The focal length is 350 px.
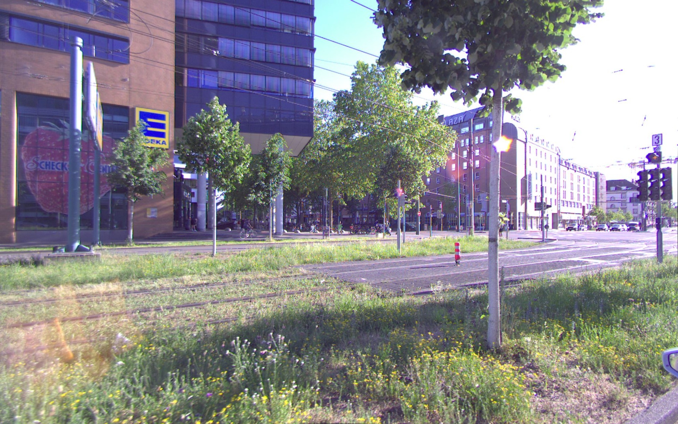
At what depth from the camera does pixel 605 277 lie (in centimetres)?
791

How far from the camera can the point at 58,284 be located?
8.34 meters

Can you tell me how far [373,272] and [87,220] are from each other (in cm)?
2657

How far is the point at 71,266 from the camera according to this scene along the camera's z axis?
1057 cm

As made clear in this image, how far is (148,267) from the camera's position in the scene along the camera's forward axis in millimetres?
10659

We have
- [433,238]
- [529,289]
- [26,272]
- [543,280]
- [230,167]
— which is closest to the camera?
[529,289]

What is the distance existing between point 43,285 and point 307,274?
6302 mm

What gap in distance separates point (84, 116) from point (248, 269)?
1113 cm

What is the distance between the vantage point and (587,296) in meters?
6.46

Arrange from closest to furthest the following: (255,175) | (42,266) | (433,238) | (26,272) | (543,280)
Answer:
(543,280), (26,272), (42,266), (433,238), (255,175)

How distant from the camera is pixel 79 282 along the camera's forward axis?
30.0 feet

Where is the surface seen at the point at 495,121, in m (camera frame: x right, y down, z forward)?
(1.62, -0.94, 3.64)

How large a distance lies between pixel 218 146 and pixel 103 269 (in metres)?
5.70

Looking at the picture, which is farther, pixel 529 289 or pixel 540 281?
pixel 540 281

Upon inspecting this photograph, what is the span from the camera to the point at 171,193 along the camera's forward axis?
2972 centimetres

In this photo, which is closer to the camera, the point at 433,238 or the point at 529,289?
the point at 529,289

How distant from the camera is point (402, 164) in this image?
20.4 m

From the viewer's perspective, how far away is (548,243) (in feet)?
78.1

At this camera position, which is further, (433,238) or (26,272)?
(433,238)

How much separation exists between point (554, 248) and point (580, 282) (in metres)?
14.7

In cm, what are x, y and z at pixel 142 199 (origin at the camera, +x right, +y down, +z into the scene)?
(-1635, -118, 2860)

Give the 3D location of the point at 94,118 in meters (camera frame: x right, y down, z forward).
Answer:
(-11.73, -4.37, 16.51)

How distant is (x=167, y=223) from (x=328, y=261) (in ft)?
71.4
